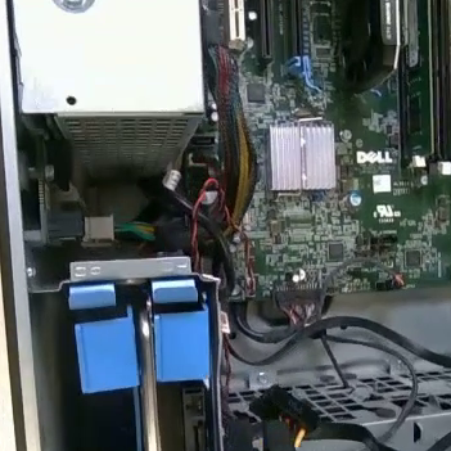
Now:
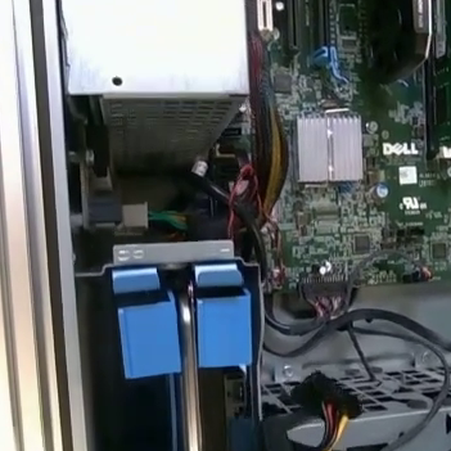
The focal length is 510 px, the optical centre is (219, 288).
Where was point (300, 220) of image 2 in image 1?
[273, 228]
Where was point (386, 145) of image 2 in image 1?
[360, 154]
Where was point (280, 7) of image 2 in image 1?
[253, 16]
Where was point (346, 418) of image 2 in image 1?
[303, 431]
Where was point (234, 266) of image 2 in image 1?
[191, 282]
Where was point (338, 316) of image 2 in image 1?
[311, 324]
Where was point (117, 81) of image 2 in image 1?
[71, 100]
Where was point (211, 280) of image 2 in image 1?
[167, 296]
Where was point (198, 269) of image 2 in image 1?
[155, 285]
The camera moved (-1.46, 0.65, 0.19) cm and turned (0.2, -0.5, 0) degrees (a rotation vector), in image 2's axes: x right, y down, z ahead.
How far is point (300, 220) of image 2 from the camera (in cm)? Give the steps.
Same point in image 1: (273, 228)
Lens distortion: small
With the camera's turn undone = (273, 228) rotated by (-0.2, 0.5, 0) degrees = (277, 230)
Shift in x = 277 - 300 = -23 px
Pixels from centre = 277 - 219 = 58 px
Depth = (focal length · move right - pixels from centre · move ahead) / shift = (510 · (-1.46) - 58 · 0.19) / (-23) = (-744.6 - 11.02) / (-23) = -755.62 / (-23) = 32.9 cm
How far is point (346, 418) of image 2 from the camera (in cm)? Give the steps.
Same point in image 1: (303, 431)
Lens distortion: small
With the camera's turn undone = (303, 431) rotated by (-0.2, 0.5, 0) degrees = (308, 433)
Shift in x = 308 - 346 = -38 px
Pixels from centre = 308 - 219 = 89 px
Depth = (focal length · move right - pixels from centre · move ahead) / shift = (510 · (-1.46) - 89 · 0.19) / (-38) = (-744.6 - 16.91) / (-38) = -761.51 / (-38) = 20.0 cm
